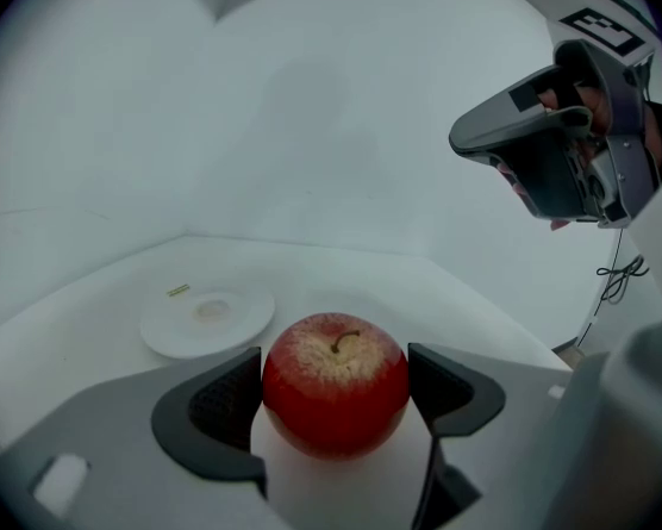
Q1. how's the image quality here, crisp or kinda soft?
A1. a bit soft and hazy

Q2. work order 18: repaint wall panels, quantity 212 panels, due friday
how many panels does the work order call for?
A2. 212 panels

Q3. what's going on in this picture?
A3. a gripper's dark jaws are around a red apple over a white surface, with a white plate behind it and someone's hand holding another gripper device at the upper right.

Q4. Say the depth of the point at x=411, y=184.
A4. 48.4 centimetres

